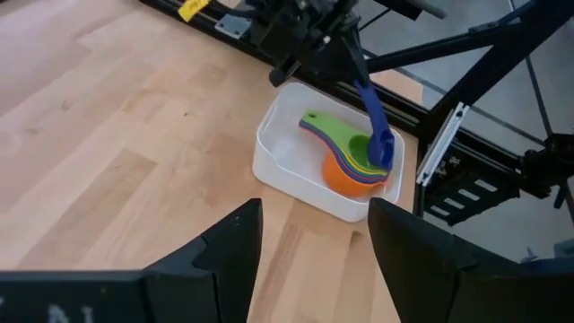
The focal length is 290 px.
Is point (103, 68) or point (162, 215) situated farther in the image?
point (103, 68)

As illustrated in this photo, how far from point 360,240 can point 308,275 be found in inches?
3.79

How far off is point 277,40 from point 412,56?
0.253 meters

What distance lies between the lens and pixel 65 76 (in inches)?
16.16

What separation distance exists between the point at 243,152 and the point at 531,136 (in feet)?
8.930

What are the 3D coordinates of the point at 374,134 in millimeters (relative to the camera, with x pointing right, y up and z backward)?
(108, 38, -369)

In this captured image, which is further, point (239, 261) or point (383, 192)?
point (383, 192)

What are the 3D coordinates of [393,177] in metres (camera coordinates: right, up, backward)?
(0.140, -0.017, -0.392)

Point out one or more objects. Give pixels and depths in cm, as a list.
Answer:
- measuring cups [352,161]: 38.6 cm

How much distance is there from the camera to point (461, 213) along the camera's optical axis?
66.3cm

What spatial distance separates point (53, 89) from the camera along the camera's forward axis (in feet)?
1.293

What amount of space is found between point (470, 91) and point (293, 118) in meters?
0.290

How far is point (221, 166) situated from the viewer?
1.334 feet

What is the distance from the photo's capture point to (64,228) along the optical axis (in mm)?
311

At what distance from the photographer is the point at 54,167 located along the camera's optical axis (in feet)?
1.120

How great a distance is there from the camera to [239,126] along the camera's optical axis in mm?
454

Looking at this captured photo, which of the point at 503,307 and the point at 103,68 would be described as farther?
the point at 103,68

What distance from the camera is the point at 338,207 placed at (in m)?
0.394
